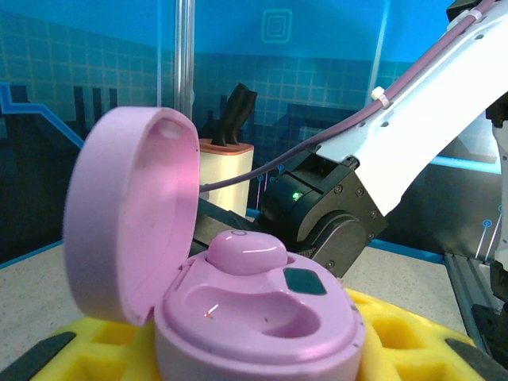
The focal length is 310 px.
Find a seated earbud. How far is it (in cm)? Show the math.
Pixel: (244, 251)
Edge pixels: (208, 249), (287, 258)
Size in the image = sqrt((287 - 208)**2 + (258 - 249)**2) = 80 px
Real size ~ 2.0 cm
Distance from the camera = focal length * real size / size in the image = 310 * 2.0 / 80 = 7.8 cm
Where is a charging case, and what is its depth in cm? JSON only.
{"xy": [254, 317], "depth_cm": 5.9}
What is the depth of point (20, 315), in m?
0.41
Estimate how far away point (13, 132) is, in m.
0.52
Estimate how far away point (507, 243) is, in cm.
36.9
